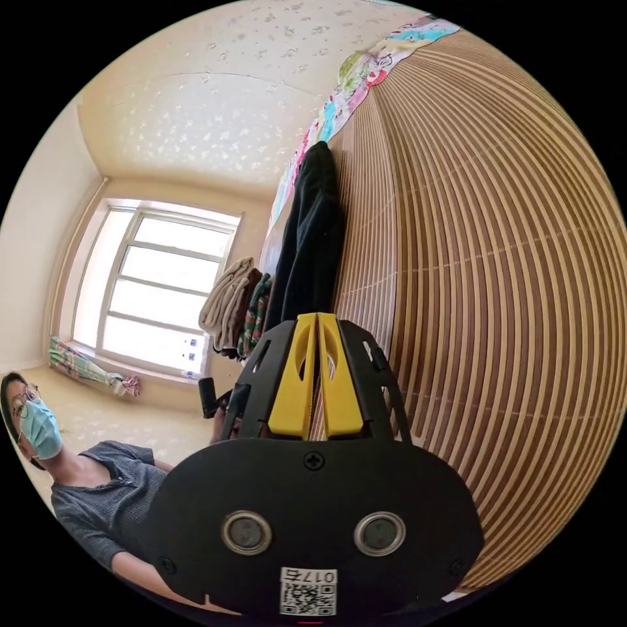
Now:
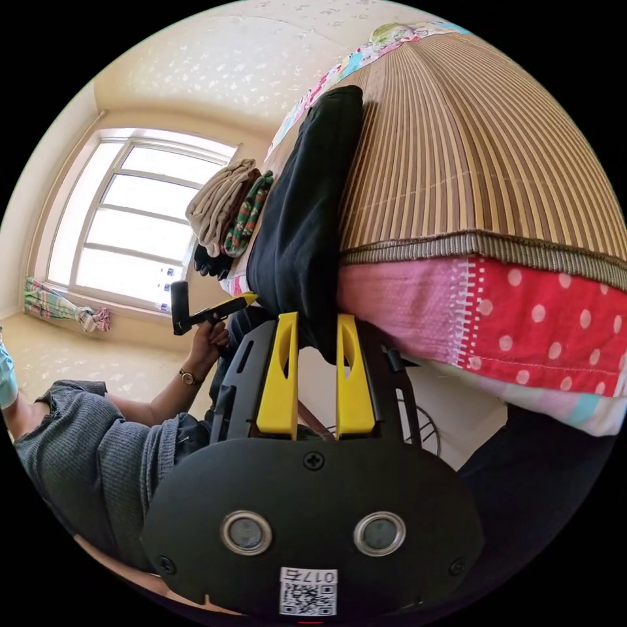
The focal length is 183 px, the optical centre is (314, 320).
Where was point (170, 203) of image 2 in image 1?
[185, 275]
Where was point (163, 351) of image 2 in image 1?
[191, 414]
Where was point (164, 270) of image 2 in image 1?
[188, 341]
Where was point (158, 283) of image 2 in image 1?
[183, 353]
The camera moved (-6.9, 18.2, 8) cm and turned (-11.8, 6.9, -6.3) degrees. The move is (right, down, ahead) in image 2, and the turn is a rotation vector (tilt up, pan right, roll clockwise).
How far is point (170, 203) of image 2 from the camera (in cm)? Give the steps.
Same point in image 1: (185, 275)
Lens distortion: too large to triangulate
Depth ≈ 114.0 cm
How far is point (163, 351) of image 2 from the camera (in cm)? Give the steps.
Same point in image 1: (191, 414)
Lens distortion: too large to triangulate
Depth ≈ 120.7 cm
